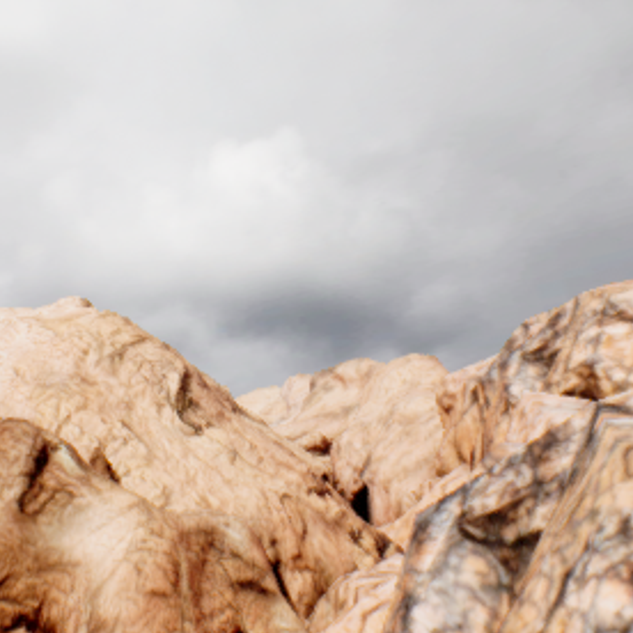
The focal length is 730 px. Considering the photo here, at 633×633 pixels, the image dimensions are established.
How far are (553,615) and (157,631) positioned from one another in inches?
652

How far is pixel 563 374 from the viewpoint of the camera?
108 ft

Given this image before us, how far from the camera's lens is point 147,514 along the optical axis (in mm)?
23393

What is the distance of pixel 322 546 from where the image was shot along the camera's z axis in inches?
1182

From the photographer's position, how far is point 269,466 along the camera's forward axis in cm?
3254

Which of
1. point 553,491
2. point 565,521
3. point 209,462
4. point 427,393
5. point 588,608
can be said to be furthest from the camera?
point 427,393

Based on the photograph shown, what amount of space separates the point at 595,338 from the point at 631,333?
1.62 m

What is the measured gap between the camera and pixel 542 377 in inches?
1477

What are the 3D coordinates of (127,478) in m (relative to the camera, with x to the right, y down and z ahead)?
(-7.46, 6.13, 28.83)

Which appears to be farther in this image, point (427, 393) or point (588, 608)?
point (427, 393)

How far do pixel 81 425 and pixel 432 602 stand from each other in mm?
22817

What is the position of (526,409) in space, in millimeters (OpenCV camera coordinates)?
(4412, 1891, 16720)

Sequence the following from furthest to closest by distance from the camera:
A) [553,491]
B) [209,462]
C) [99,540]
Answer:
[209,462]
[99,540]
[553,491]

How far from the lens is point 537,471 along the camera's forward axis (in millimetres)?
11396

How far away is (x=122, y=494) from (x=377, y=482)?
141 feet

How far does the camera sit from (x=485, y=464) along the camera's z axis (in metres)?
14.4

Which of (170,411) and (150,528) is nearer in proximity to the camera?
(150,528)

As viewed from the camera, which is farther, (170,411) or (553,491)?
(170,411)

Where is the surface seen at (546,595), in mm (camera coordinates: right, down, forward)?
(2286, 2773, 8182)

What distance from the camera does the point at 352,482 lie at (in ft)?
228

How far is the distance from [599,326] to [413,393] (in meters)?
38.8

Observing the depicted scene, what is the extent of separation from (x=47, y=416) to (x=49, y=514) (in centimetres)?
893

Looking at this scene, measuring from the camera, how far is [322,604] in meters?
26.4
